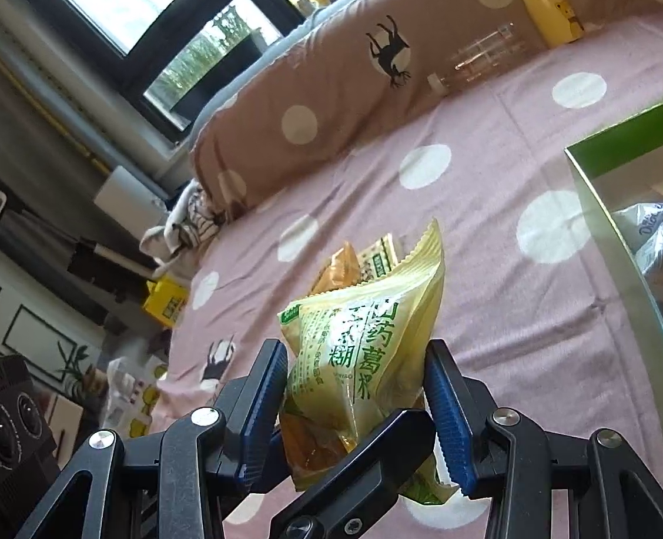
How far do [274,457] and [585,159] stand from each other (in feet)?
0.794

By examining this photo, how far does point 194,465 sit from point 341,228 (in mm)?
380

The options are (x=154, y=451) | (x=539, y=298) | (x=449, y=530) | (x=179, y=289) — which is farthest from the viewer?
(x=179, y=289)

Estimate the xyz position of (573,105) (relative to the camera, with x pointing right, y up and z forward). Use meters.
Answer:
(0.249, 0.169, 0.286)

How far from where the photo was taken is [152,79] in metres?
1.125

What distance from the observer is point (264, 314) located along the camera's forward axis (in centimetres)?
42.3

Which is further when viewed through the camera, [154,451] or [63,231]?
[63,231]

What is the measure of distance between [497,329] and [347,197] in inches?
10.64

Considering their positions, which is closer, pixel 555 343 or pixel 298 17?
pixel 555 343

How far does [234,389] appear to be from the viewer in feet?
0.311

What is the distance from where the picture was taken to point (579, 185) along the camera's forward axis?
18.5 centimetres

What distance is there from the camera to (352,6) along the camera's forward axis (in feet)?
1.575

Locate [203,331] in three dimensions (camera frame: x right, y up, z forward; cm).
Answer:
(-18.8, -9.1, 50.2)

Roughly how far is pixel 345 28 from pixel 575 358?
21.71 inches

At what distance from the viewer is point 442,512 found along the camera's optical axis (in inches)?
6.99

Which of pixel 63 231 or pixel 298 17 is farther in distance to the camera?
pixel 63 231

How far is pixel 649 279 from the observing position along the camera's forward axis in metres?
0.130

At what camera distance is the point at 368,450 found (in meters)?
0.088

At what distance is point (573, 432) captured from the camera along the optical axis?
15.6 cm

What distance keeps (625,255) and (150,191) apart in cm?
129.8

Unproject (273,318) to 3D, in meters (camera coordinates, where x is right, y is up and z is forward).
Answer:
(-0.067, -0.057, 0.413)

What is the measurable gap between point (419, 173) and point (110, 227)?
1.327m

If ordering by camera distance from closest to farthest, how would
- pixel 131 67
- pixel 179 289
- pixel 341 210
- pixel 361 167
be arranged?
pixel 341 210 → pixel 361 167 → pixel 179 289 → pixel 131 67
